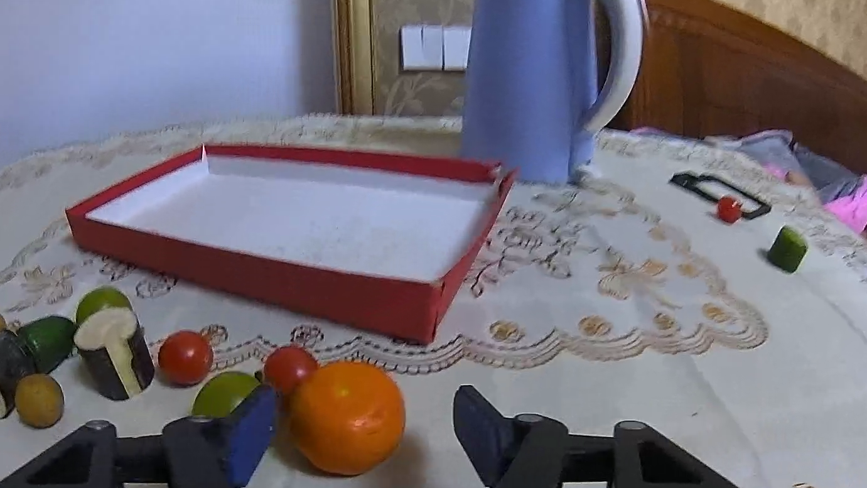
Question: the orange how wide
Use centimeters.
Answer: 4.3 centimeters.

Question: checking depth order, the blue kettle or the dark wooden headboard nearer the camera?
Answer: The blue kettle.

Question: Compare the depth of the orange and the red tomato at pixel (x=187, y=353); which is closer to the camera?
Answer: The orange.

